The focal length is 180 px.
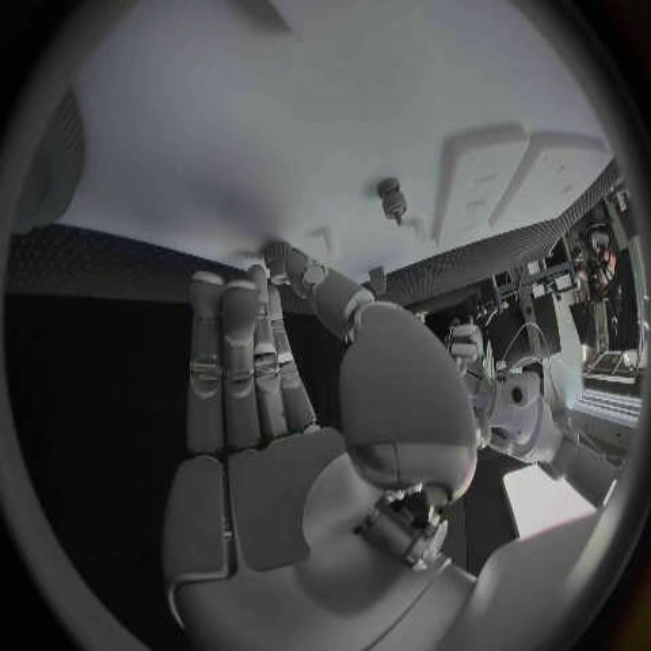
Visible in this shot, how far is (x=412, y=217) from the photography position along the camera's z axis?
4.84 inches

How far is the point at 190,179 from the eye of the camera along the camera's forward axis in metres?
0.058

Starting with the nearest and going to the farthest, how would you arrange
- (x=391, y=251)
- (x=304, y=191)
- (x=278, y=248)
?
(x=304, y=191)
(x=278, y=248)
(x=391, y=251)

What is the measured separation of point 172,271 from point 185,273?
1.1cm

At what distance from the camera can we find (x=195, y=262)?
11.8 centimetres

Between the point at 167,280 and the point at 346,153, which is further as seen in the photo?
the point at 167,280

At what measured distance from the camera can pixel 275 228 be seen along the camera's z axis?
109 mm

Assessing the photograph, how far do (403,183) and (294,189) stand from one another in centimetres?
6.3

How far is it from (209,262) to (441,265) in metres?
0.320

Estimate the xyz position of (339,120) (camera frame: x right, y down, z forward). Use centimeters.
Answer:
(0.7, -6.3, 5.3)

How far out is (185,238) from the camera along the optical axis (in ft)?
0.288

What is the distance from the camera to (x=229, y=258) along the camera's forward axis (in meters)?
0.125

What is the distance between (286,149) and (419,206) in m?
0.099

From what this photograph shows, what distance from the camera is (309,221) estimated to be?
0.365 ft

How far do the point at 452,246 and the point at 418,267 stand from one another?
0.073 m

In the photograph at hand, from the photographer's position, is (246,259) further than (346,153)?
Yes

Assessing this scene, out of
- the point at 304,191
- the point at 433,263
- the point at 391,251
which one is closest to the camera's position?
the point at 304,191

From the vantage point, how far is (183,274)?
127mm

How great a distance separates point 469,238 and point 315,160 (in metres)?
0.201

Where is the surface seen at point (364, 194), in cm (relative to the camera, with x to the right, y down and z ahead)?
(2.6, -6.1, 9.6)

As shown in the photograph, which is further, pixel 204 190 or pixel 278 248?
pixel 278 248

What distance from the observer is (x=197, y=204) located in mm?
71

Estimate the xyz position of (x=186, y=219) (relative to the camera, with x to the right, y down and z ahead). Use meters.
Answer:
(-0.072, -0.045, 0.076)
